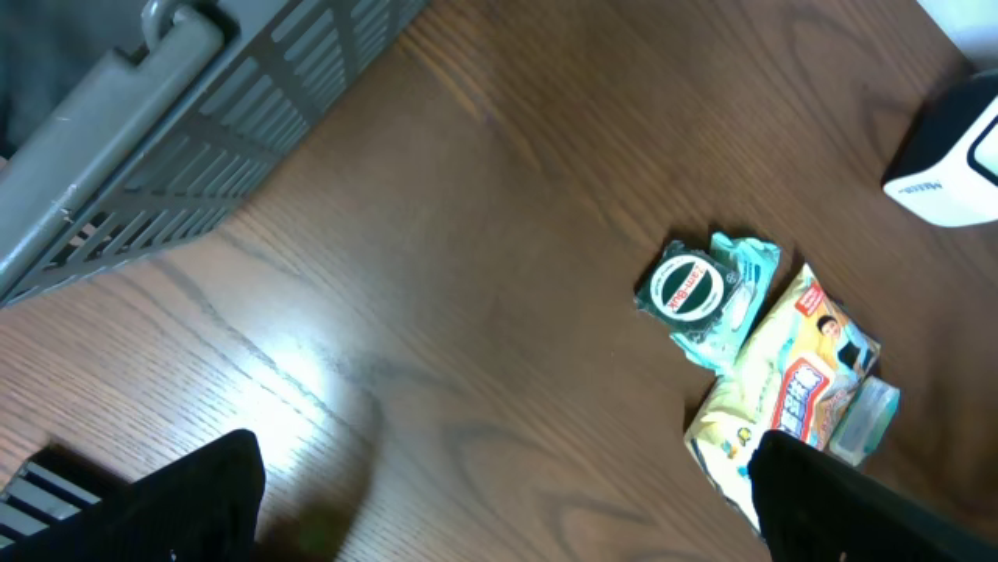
How far does the hand need to go straight ahead to be even with the teal packet at <746, 255>? Tell me briefly. Answer: The teal packet at <746, 255>: 12.5 inches.
Which ways, and how much each, should the gripper shift so its fingertips land on the grey basket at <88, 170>? Answer in a sentence. Answer: That's 3.9 inches to the left, 1.7 inches up and 2.0 inches forward.
Approach-axis distance from fingertips to the yellow snack bag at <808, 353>, please. Tell me briefly. Answer: Around 11.6 inches to go.
